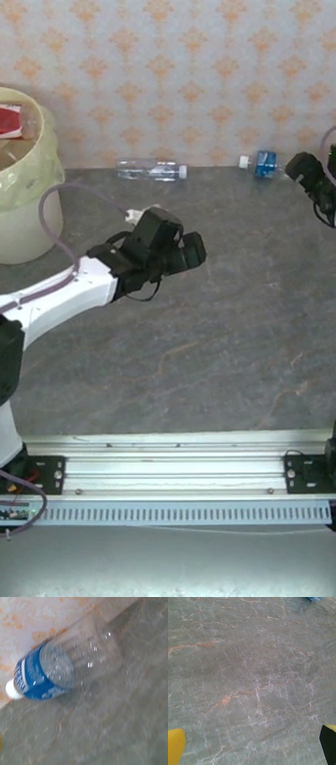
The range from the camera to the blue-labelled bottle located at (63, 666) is 21.0 centimeters.
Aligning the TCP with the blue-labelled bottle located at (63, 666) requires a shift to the left.
